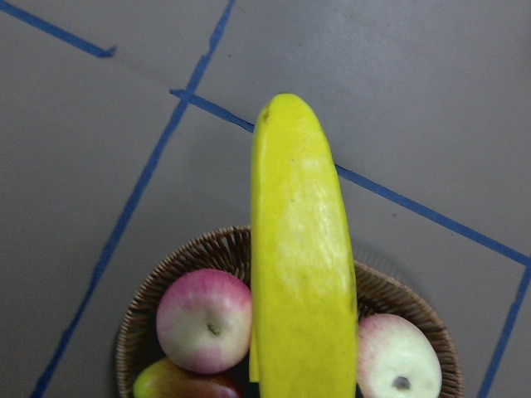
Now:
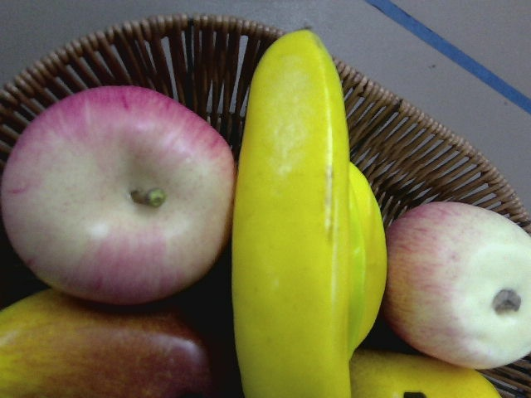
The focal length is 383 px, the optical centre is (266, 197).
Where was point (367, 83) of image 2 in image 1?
hidden
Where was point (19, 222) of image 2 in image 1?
[165, 340]
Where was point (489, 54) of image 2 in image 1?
[439, 202]
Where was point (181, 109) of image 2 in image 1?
[228, 286]
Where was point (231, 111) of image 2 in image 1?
hidden
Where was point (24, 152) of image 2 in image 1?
[165, 312]
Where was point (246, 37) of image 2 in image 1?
hidden
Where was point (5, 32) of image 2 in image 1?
[149, 223]
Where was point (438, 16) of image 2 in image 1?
[399, 182]
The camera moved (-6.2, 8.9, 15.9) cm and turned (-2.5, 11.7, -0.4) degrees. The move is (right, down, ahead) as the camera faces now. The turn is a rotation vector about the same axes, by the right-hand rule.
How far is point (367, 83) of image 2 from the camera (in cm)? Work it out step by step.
Match in image 1: hidden, so can't triangulate
Estimated depth ≈ 18.7 cm
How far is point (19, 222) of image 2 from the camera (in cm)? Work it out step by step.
Match in image 1: (165, 340)
Lens distortion: small
With the camera's turn undone = (165, 340) rotated by (2.5, -11.7, 0.4) degrees = (77, 331)
Shift in y = 331 − 222 = 109 px
Pixels from centre = 331 − 197 = 134 px
Depth = (focal length × move down − pixels from centre × move ahead) ÷ shift = (383 × 8.9 − 134 × 15.9) ÷ 109 = (3408.7 − 2130.6) ÷ 109 = 1278.1 ÷ 109 = 11.7 cm
